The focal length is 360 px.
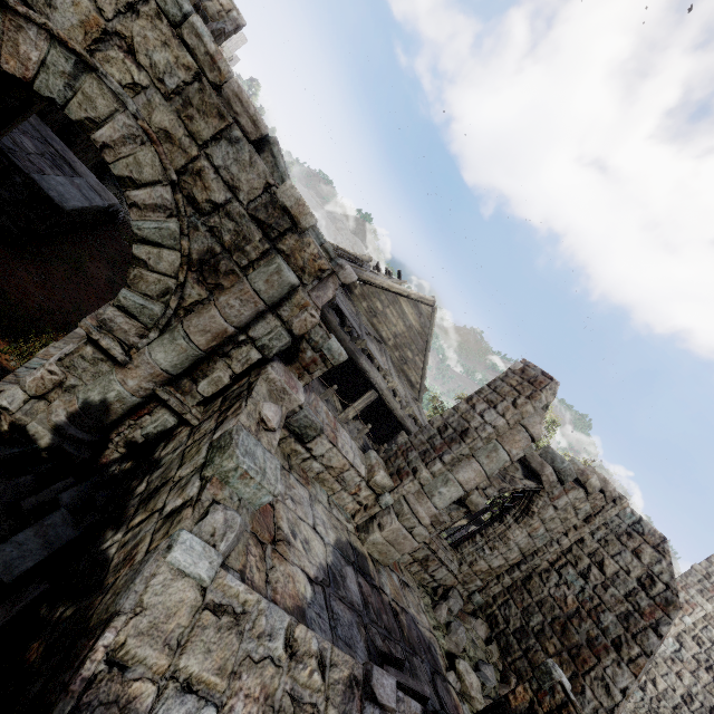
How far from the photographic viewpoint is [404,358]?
1691 cm

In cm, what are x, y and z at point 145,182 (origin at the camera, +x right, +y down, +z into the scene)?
(-230, -190, 388)

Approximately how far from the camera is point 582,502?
394 inches

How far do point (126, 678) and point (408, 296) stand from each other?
48.4ft

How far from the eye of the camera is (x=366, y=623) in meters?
5.56

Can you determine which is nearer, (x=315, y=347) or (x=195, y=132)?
(x=195, y=132)

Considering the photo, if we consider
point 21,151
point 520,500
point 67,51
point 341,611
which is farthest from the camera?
point 520,500

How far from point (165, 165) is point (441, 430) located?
7.22 metres

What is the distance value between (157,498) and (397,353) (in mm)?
13557

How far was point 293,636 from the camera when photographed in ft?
7.56

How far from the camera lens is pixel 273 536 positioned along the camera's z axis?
15.7ft

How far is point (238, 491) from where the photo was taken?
12.3ft

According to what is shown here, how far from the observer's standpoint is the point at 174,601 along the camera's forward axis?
1.92 m

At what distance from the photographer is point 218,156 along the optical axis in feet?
13.1

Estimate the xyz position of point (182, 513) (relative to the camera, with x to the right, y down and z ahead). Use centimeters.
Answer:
(-163, 146, 333)

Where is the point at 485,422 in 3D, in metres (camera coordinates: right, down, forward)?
(2.86, 1.45, 7.92)

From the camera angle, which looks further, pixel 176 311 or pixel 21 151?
pixel 21 151

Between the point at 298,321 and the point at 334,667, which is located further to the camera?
the point at 298,321

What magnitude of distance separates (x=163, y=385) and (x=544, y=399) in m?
7.31

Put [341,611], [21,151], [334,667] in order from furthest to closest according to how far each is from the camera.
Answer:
1. [21,151]
2. [341,611]
3. [334,667]

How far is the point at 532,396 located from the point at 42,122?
523 inches

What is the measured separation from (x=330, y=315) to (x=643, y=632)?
11465mm

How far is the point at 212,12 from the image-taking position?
10.8 metres
